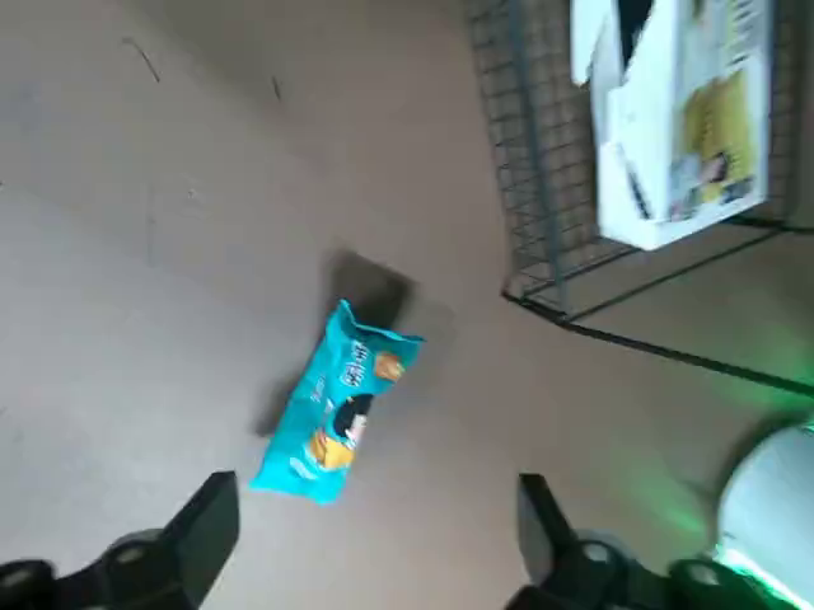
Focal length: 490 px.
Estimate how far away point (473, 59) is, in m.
0.268
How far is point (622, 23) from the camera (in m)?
0.245
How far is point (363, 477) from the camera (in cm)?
33.0
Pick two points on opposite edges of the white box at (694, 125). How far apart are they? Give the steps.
Real size ≈ 10.5 cm
Opposite edges: (594, 125), (768, 125)
Size in pixels = 768 − 594 = 174 px
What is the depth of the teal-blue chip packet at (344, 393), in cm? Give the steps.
Real size ≈ 10.5 cm
Opposite edges: (295, 493), (377, 328)
Size in pixels = √((377 − 295)² + (493 − 328)²) = 184 px
Depth = focal length × real size / size in pixels = 490 × 10.5 / 184 = 28.0 cm
